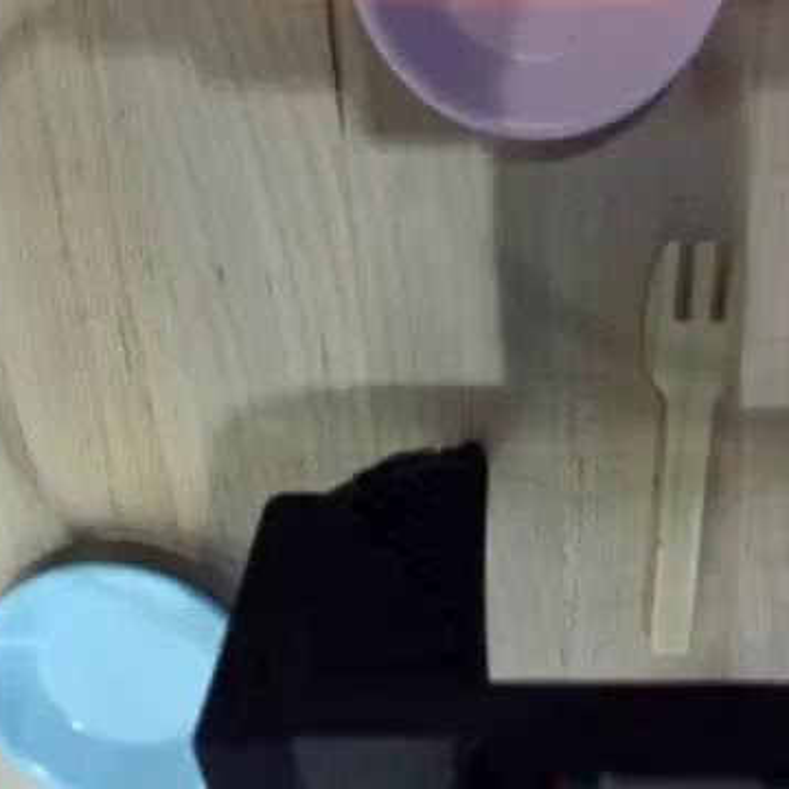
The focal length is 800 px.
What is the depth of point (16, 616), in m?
0.210
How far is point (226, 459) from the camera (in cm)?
20.8
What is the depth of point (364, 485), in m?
0.166
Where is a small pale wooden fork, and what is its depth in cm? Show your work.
Location: (684, 439)
Edges: (688, 241), (696, 603)
Size in pixels = √((696 - 688)² + (603 - 241)²) = 362 px
True size ≈ 9.9 cm
Distance = focal length · true size / size in pixels = 800 · 9.9 / 362 = 21.9 cm
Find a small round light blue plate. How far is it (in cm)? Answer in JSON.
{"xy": [88, 669], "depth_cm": 22.3}
